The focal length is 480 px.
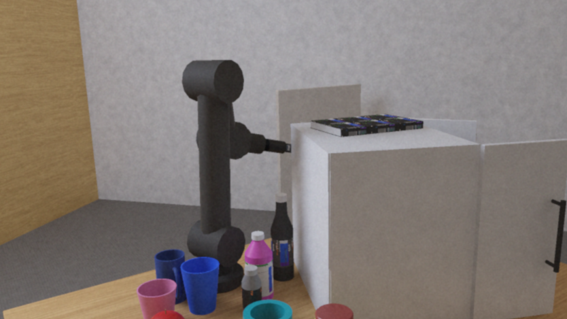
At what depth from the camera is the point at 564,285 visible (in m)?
1.229

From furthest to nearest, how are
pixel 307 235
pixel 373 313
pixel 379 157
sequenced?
pixel 307 235
pixel 373 313
pixel 379 157

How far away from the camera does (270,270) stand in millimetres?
1177

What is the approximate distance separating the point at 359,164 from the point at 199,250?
20.15 inches

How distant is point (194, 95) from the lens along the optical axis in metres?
1.185

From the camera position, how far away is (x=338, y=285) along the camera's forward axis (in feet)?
3.280

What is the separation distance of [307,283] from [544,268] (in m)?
0.541

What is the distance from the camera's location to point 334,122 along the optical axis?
1196 mm

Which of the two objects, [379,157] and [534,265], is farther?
[534,265]

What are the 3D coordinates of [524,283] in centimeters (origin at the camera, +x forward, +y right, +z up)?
(106.7, 52.9, -27.2)

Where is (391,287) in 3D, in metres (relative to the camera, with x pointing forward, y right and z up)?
(1.022, 0.228, -0.269)

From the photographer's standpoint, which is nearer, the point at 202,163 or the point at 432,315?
the point at 432,315

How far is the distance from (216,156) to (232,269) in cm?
31.3

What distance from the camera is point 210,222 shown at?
121.7 cm

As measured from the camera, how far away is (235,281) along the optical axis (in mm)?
1242

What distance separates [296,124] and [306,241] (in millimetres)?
322

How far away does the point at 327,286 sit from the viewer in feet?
3.318
